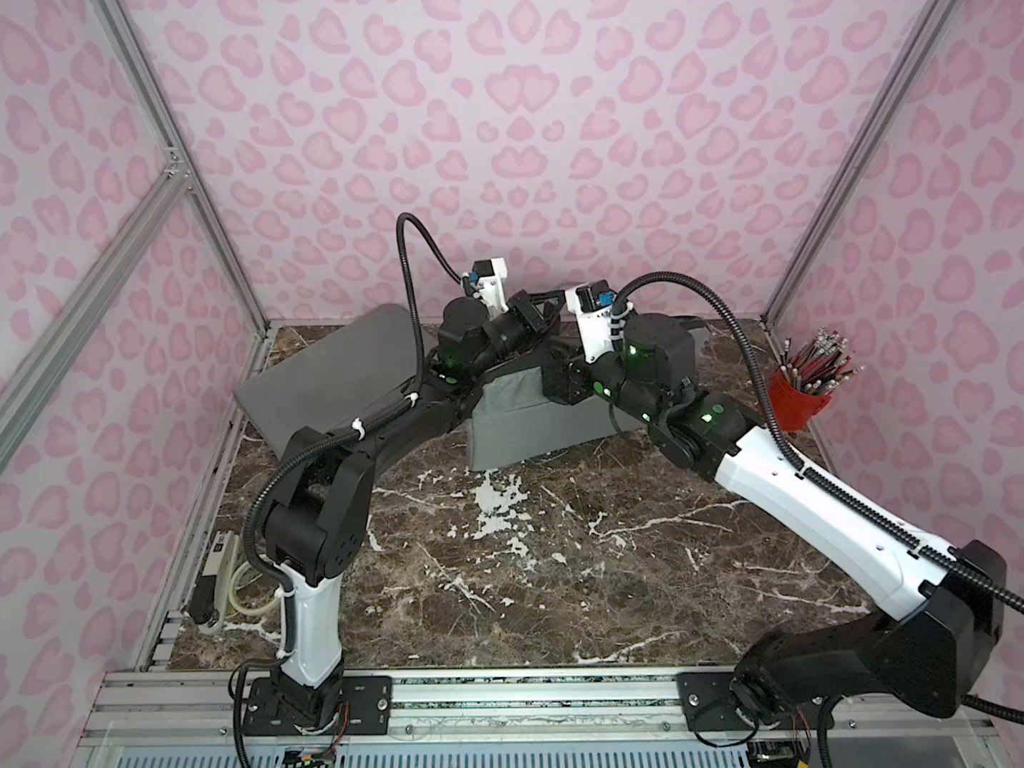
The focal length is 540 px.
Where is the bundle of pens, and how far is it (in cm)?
(824, 347), 93.4 cm
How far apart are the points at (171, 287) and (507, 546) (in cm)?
74.8
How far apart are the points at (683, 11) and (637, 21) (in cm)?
6.8
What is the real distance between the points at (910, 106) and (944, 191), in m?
0.16
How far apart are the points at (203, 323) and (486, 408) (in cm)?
63.5
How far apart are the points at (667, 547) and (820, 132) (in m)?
0.77
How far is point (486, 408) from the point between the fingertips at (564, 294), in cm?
21.4
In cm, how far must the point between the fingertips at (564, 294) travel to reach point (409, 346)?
26.9
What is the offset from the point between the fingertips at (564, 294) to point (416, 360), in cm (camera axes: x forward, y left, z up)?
-13.4, 21.0, -10.4
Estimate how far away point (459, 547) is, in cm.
90.5
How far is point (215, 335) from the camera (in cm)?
110.6
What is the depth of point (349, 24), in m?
0.82
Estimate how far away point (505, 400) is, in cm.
78.2
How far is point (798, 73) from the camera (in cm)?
86.7
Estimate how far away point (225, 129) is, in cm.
93.2
